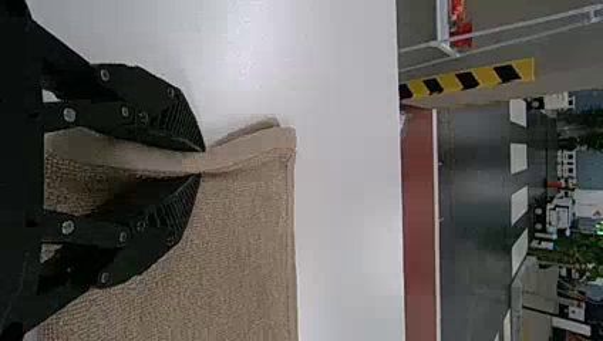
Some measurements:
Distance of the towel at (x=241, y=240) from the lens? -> 8.9 in
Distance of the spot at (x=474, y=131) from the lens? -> 145.4 in
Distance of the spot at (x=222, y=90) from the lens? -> 8.4 in
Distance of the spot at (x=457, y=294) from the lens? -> 125.9 in
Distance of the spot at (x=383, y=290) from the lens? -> 15.0 in
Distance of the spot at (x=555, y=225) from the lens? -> 292.3 in
